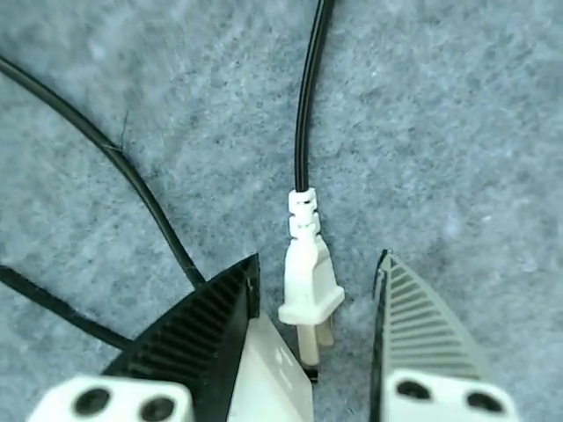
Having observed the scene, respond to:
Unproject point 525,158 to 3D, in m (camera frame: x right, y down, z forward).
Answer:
(0.072, -0.016, 0.118)

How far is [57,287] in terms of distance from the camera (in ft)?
0.457

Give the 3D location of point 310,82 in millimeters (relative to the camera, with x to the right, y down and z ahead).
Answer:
(8, -36, 109)

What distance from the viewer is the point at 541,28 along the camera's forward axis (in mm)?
104

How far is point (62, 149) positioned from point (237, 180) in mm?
53

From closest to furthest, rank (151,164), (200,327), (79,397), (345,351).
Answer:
(79,397), (200,327), (151,164), (345,351)

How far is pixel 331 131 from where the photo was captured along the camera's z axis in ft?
0.378

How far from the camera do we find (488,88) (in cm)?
11.0

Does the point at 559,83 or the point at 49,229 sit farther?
the point at 49,229

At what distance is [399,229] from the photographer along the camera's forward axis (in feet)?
0.416

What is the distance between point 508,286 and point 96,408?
0.127 metres

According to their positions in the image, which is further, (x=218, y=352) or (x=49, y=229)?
(x=49, y=229)

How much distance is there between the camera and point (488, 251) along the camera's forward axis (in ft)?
0.425

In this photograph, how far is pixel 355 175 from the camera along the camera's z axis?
4.73 inches

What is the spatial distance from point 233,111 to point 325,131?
2.7cm

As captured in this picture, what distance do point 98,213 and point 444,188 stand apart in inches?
4.27

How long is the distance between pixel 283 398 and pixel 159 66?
0.328 feet

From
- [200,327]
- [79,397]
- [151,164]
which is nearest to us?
[79,397]

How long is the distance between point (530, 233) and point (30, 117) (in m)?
0.157

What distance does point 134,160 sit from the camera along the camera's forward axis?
120 millimetres

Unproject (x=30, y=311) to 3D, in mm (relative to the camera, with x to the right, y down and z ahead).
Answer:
(-91, 36, 144)

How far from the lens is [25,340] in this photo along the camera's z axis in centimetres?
14.9
